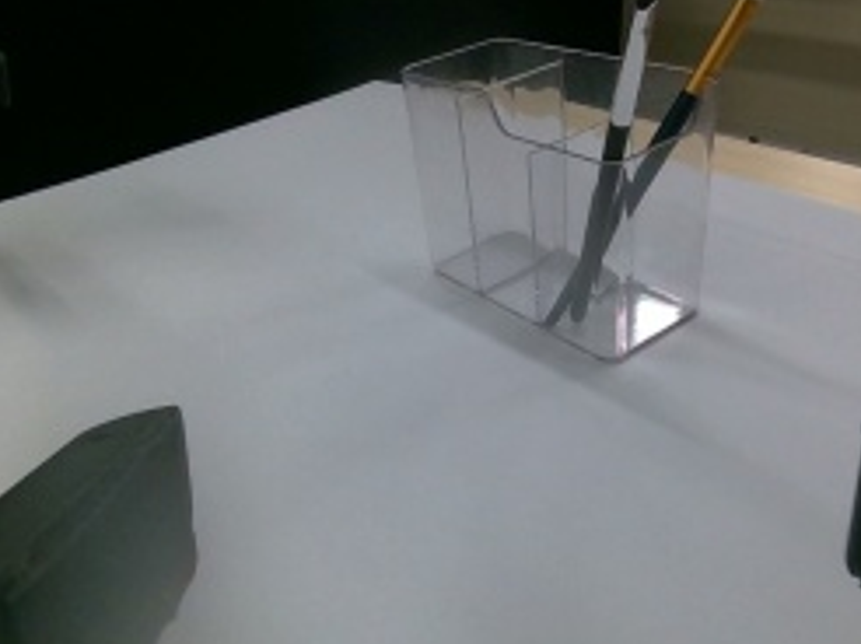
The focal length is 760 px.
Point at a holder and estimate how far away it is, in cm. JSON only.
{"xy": [561, 197], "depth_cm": 28.2}
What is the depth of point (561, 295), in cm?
31.0
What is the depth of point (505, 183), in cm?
30.7
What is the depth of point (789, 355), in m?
0.299
